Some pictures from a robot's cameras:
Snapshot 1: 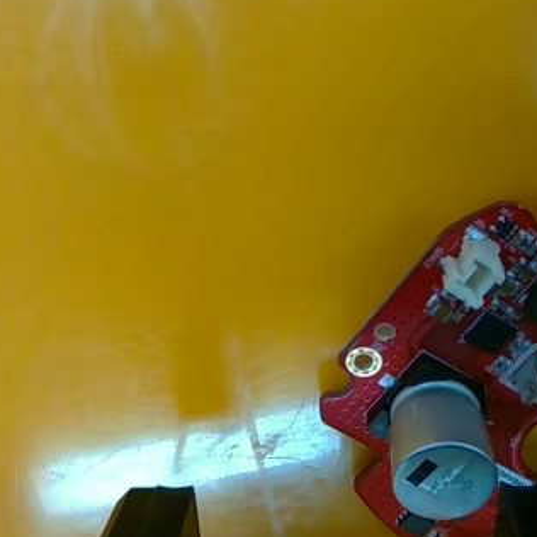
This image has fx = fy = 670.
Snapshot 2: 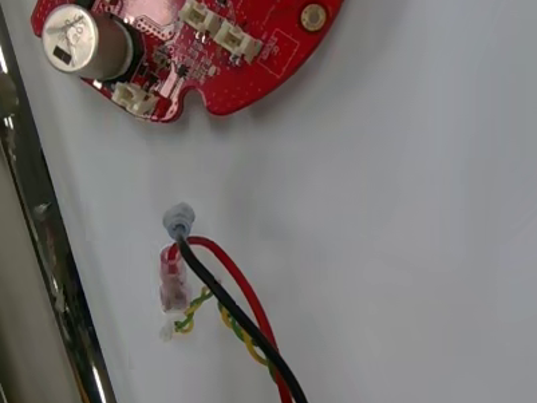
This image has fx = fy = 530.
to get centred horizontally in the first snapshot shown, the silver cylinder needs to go left.
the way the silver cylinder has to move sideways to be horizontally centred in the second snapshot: right.
